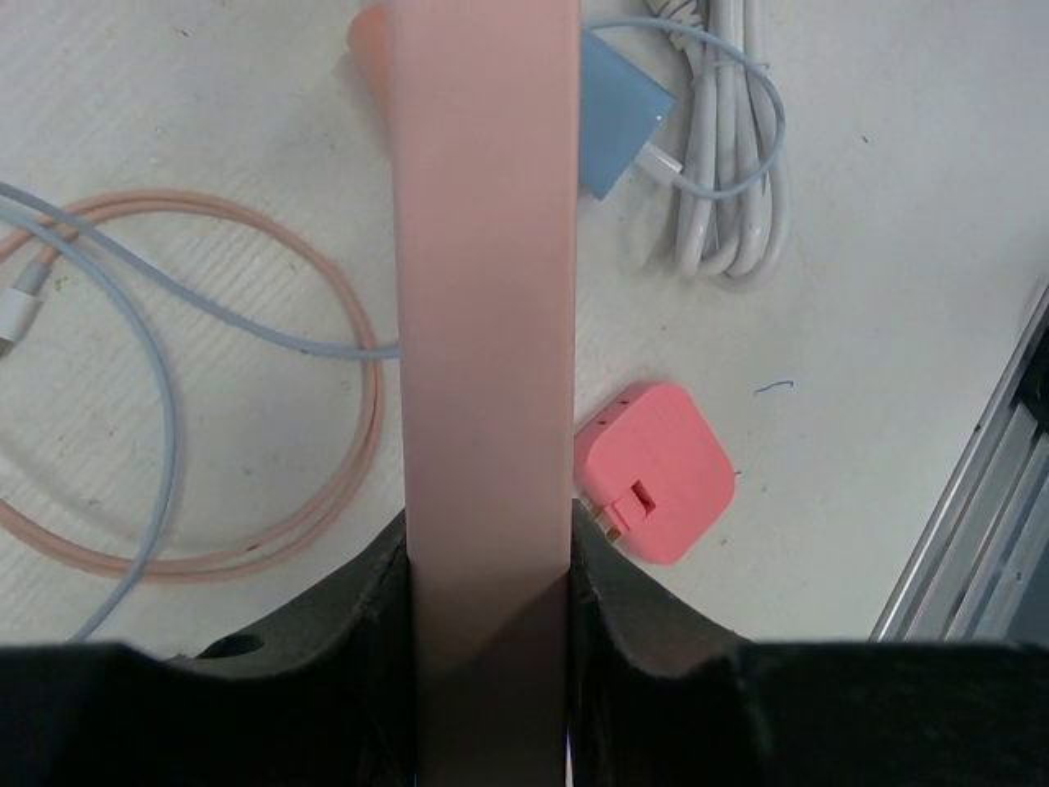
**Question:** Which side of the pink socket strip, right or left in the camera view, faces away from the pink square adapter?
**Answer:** left

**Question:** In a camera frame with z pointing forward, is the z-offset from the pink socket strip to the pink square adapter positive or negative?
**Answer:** positive

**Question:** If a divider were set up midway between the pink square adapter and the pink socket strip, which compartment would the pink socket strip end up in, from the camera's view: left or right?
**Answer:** left

